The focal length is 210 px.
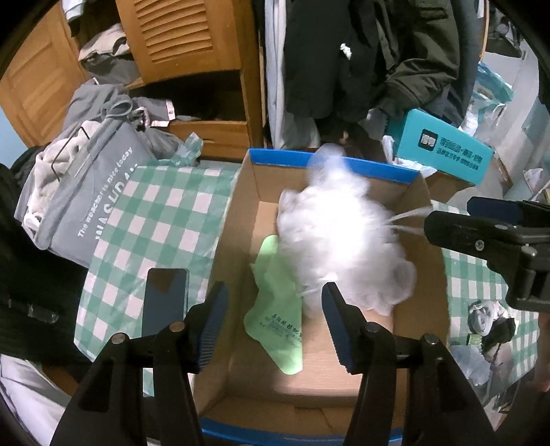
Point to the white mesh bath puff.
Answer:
[340, 241]

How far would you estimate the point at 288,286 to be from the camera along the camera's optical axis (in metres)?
0.262

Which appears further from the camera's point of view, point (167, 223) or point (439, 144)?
point (439, 144)

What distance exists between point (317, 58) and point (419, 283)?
1.563ft

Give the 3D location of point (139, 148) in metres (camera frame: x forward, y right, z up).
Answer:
(0.409, -0.325, 0.183)

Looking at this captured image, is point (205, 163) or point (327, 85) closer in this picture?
point (327, 85)

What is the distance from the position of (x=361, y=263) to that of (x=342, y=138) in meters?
0.727

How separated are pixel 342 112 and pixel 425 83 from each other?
0.781 feet

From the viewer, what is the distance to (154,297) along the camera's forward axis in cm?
27.3

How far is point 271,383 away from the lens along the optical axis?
210mm

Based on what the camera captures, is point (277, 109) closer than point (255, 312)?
No

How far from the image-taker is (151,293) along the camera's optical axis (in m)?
0.276

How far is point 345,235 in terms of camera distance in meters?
0.187

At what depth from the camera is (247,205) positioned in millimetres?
272

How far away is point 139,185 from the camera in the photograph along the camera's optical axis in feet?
1.197

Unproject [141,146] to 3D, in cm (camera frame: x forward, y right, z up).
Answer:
(41.7, -32.5, 19.1)

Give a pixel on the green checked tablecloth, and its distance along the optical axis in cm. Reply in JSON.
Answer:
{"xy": [150, 219], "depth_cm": 33.7}

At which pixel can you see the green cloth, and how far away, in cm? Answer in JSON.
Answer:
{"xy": [277, 319], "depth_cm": 24.4}

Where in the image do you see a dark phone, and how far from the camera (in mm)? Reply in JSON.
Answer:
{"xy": [165, 298], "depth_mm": 273}

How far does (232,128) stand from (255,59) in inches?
10.56

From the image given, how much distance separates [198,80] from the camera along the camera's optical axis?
69.7 centimetres
